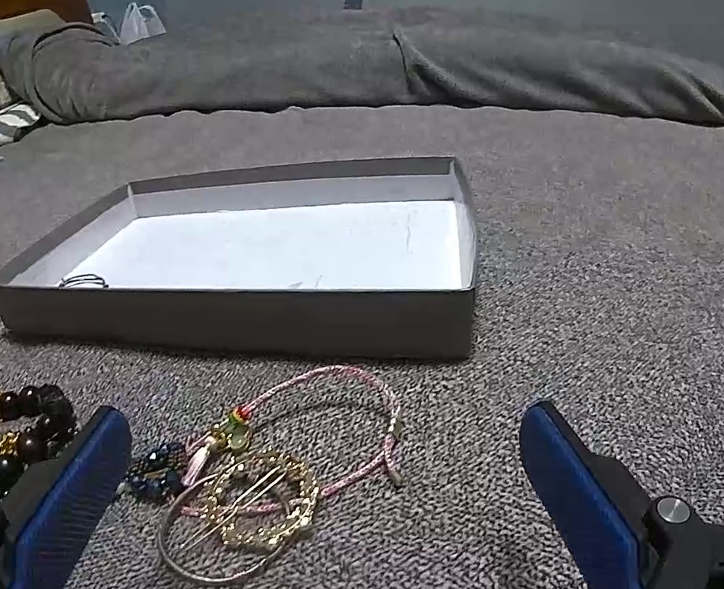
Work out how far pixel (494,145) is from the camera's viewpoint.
50.8 centimeters
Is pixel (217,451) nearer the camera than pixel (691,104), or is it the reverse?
Pixel (217,451)
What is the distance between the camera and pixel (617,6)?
173.6 centimeters
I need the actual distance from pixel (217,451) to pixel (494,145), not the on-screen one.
44.9 centimeters
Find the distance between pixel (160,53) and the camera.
99.5 centimeters
